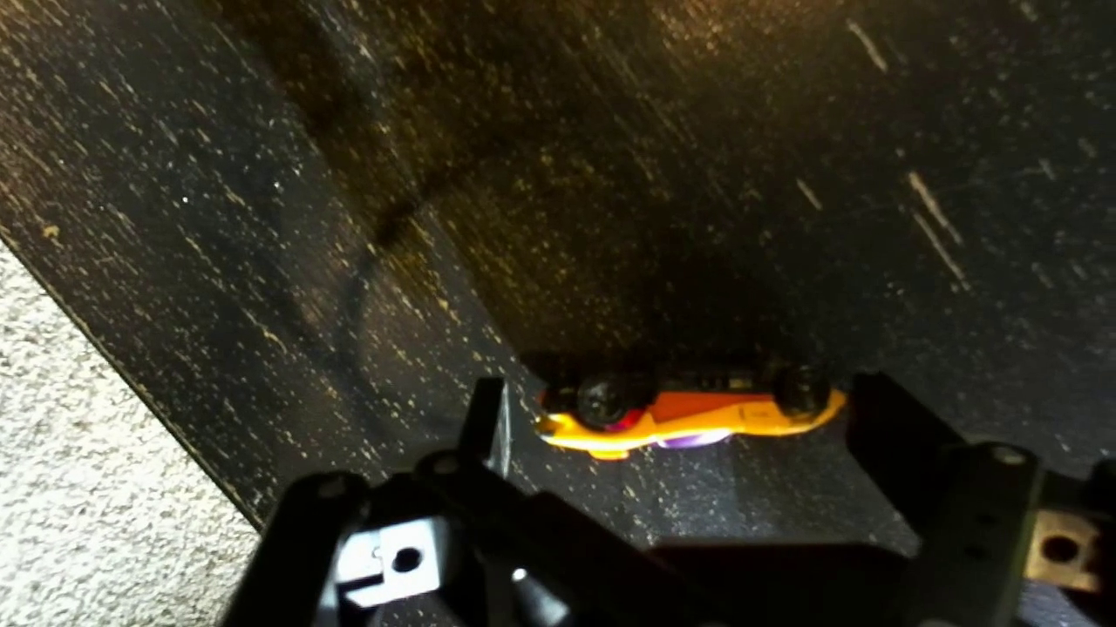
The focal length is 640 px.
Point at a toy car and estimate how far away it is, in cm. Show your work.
Pixel: (617, 412)
Opposite edges: (538, 419), (842, 407)
Apparent span = sqrt((842 - 538)^2 + (419 - 407)^2) = 304 px
Actual span: about 7.5 cm
Distance = focal length * actual span / apparent span = 640 * 7.5 / 304 = 15.8 cm
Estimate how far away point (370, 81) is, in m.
0.161
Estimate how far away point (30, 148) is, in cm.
16.6
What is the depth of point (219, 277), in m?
0.169
